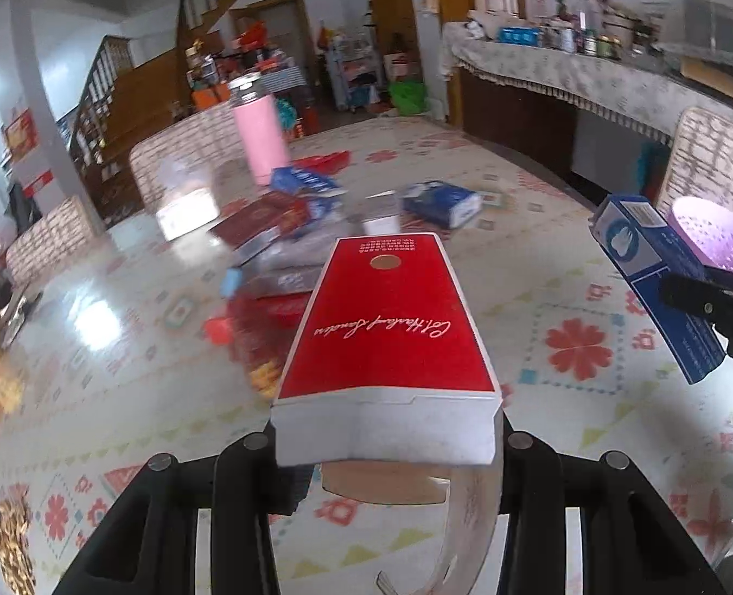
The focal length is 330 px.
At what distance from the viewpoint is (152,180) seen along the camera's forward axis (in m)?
0.820

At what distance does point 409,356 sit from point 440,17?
2936mm

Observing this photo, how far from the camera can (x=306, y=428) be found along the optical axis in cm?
6.9

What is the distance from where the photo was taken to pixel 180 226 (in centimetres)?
44.3

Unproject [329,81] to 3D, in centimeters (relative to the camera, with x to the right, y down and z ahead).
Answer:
(-51.4, -273.7, 358.5)

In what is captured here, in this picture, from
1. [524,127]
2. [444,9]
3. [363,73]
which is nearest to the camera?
[524,127]

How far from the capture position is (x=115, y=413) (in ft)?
0.790

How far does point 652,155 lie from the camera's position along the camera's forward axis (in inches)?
33.87

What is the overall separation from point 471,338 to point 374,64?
4203 mm

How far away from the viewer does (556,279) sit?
254mm

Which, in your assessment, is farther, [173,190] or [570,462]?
[173,190]

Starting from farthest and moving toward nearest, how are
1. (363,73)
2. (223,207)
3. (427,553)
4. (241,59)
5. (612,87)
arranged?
1. (363,73)
2. (241,59)
3. (612,87)
4. (223,207)
5. (427,553)

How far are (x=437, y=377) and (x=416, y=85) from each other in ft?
10.742

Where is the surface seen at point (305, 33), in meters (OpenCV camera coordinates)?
(-0.951, -3.736, 3.597)

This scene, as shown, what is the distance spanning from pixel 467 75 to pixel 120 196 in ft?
10.212

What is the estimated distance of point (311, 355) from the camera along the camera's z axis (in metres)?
0.081

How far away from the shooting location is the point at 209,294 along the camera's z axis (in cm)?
33.5

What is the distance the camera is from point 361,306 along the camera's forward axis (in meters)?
0.095

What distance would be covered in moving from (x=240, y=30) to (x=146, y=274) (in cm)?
435.7

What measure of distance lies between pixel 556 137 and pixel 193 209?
1.731 metres

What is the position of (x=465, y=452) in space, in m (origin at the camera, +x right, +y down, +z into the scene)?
(0.020, 0.033, 0.063)

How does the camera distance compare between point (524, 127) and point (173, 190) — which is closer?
point (173, 190)

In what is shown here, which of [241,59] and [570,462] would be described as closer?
[570,462]
